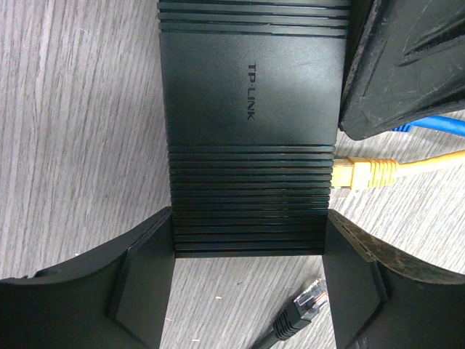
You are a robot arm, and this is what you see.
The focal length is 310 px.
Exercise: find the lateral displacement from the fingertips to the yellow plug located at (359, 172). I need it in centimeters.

4.9 centimeters to the right

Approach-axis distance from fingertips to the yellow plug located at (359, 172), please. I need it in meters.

0.007 meters

